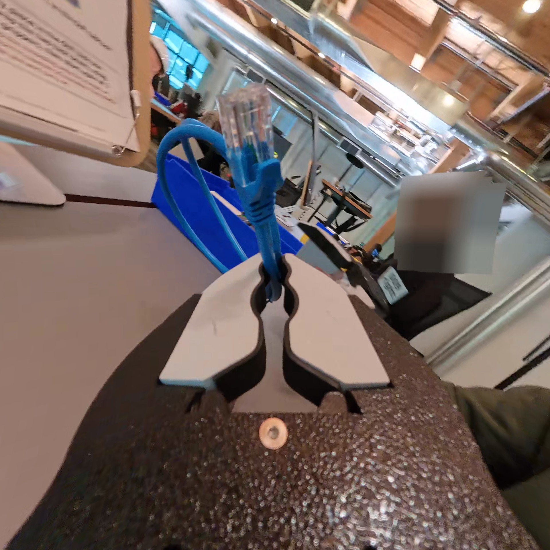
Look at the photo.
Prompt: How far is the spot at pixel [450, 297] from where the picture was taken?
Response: 1.112m.

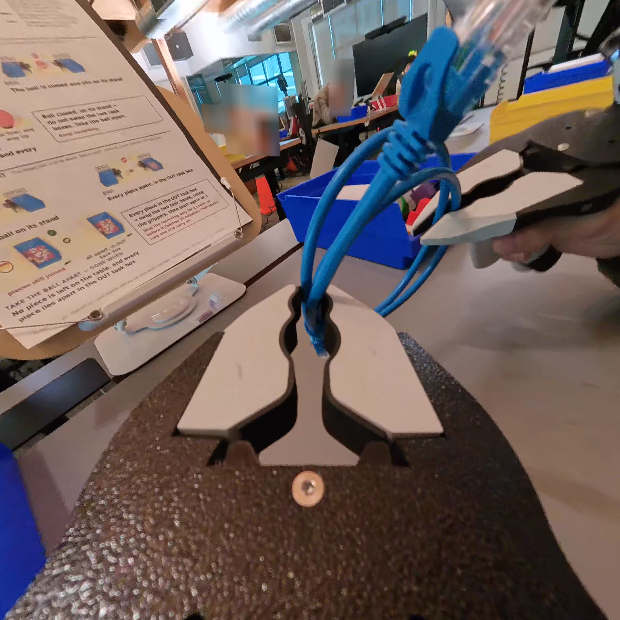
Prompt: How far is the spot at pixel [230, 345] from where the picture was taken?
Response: 0.088m.

